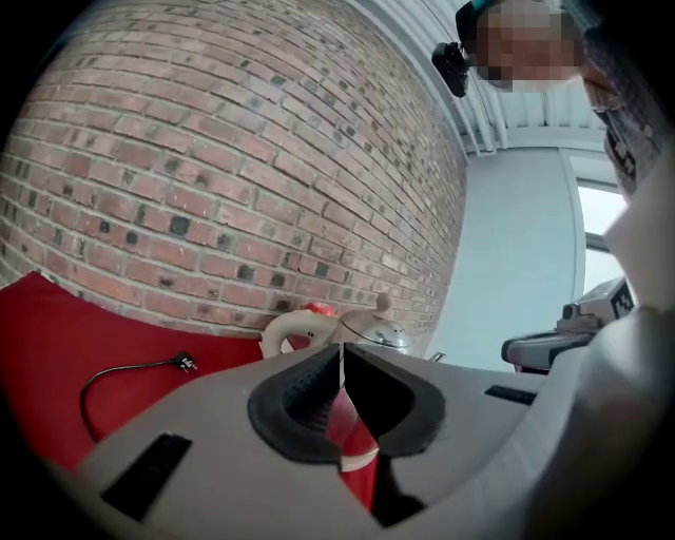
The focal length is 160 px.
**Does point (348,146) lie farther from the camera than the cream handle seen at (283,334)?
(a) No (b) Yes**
b

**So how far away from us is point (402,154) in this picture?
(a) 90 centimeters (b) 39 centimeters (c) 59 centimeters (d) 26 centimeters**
c

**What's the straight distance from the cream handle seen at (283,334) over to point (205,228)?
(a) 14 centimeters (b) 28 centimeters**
b

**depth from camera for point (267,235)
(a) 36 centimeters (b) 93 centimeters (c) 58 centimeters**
a

